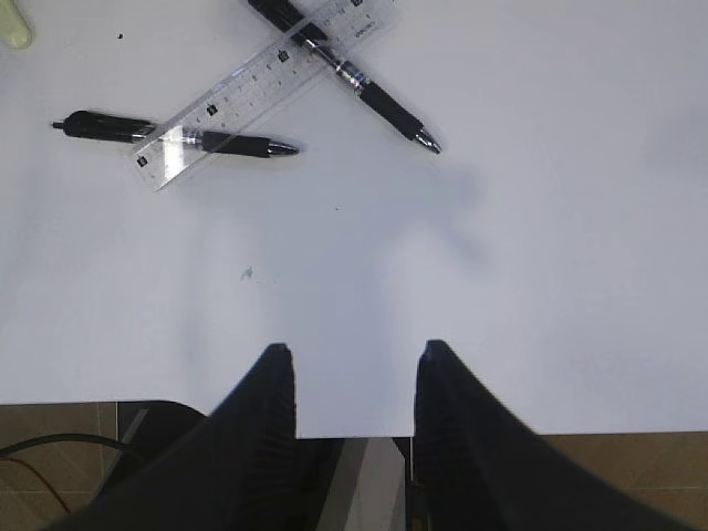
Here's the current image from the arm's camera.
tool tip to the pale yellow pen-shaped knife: 12.8 inches.
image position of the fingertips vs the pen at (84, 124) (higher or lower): Lower.
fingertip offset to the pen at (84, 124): Left by 5.9 inches, up by 0.2 inches, forward by 8.7 inches.
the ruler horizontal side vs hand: Left.
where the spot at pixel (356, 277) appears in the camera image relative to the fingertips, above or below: Above.
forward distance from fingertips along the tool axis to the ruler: 8.4 inches.
